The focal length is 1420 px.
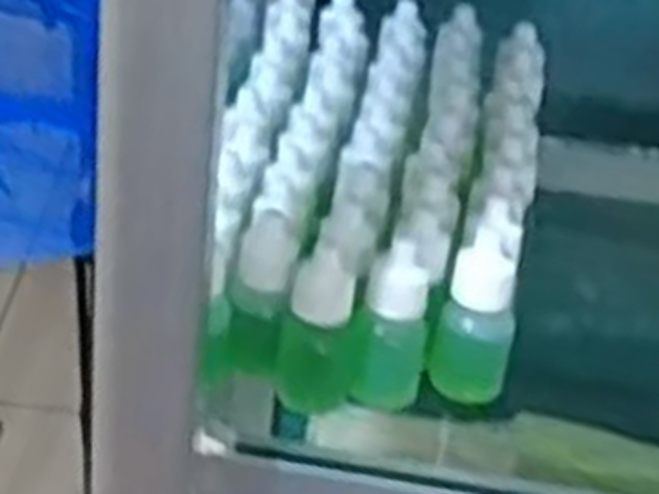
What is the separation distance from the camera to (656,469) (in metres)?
0.72

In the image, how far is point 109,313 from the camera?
14.96 inches

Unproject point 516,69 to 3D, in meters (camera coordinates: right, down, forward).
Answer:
(0.070, -0.068, 0.558)

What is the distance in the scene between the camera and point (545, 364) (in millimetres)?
765

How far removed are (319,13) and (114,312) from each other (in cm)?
25.4

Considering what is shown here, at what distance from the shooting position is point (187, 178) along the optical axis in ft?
1.18

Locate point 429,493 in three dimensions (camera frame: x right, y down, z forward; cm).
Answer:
(3.1, 7.7, 45.2)

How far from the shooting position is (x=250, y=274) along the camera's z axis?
1.460ft

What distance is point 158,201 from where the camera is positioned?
361 mm

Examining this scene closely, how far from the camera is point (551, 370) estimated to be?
2.517ft

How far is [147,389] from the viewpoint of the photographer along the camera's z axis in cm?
38.7

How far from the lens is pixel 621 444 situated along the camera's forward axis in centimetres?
72.7

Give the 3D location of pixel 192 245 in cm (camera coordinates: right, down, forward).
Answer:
(-3.6, 0.0, 36.8)

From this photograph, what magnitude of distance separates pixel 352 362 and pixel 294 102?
0.12 metres
